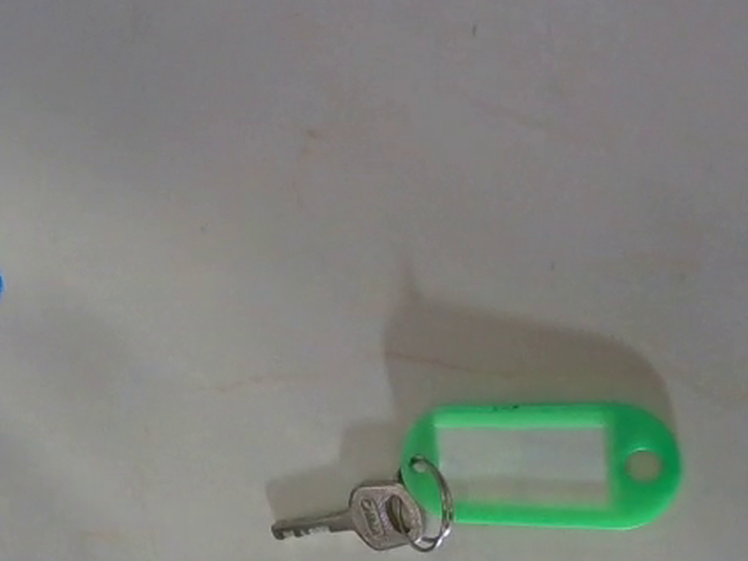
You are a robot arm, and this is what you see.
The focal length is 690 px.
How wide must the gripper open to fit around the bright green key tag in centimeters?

2.2 centimetres

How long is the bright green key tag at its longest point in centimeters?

4.9 centimetres

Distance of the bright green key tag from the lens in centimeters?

12.1 centimetres

